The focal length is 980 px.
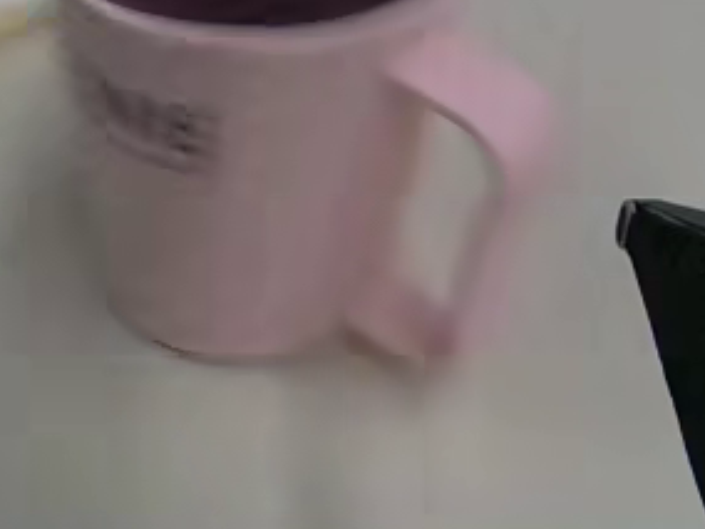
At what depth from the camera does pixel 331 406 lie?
0.726 ft

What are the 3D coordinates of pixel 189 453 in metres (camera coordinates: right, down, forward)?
(-0.035, 0.040, 0.212)

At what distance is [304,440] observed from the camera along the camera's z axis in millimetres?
216

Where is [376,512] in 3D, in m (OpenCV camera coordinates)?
(0.004, 0.050, 0.207)

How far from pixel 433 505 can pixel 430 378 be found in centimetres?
3.0

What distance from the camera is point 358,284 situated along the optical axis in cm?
21.4

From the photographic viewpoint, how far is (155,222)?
7.36 inches

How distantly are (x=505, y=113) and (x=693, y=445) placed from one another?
0.290 ft

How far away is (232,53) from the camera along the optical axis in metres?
0.152

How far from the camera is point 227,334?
0.694 feet

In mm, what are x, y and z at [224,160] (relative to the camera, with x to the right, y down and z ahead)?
(-23, -18, 171)

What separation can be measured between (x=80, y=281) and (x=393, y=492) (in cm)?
8.9

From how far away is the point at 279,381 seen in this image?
22.3cm

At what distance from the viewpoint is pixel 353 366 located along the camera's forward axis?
22.7 centimetres

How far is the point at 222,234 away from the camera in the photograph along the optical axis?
186mm
